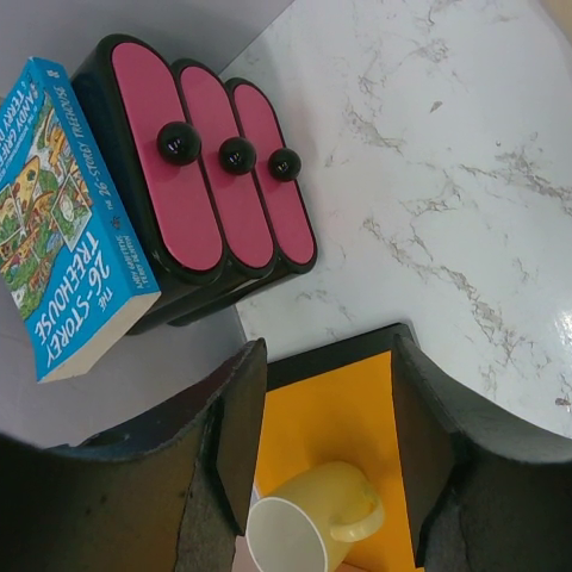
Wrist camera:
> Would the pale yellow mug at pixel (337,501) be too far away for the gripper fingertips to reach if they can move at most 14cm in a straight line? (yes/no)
yes
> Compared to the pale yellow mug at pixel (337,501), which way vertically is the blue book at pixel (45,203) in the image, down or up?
up
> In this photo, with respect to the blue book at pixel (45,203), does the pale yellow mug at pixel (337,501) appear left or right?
right
